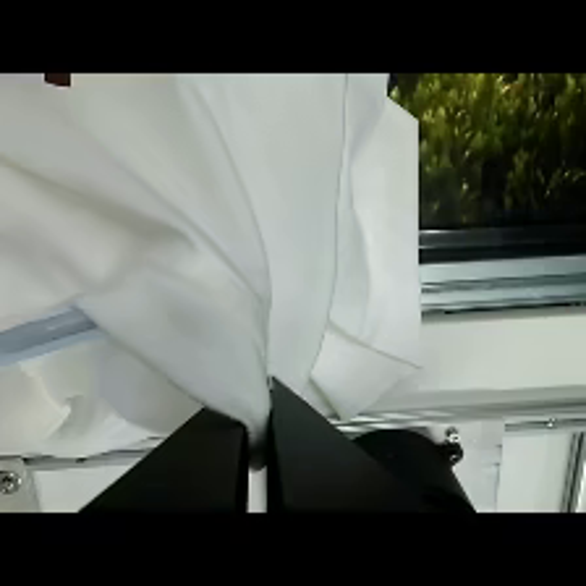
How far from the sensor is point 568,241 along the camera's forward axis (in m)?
0.440

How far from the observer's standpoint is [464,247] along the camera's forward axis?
43.9cm

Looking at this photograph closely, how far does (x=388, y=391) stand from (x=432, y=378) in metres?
0.036

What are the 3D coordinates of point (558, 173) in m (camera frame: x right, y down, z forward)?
(0.213, -0.105, 0.422)

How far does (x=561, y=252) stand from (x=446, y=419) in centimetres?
15.1

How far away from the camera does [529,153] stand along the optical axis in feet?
1.364

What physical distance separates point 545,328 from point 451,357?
0.240 ft

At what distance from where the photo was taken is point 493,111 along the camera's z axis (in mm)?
404

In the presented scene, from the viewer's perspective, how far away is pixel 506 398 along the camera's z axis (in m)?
0.479

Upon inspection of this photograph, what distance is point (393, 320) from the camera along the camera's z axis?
0.448 m

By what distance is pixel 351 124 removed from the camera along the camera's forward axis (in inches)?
15.38

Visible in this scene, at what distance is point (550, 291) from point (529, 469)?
0.160 metres

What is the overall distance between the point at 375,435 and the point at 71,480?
25.0 centimetres

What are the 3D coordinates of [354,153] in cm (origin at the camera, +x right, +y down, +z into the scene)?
(6.7, -11.5, 40.1)

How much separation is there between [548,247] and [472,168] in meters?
0.085

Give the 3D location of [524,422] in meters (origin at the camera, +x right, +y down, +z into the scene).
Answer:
(0.218, 0.079, 0.484)

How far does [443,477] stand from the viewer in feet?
1.372

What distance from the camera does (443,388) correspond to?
0.474 m
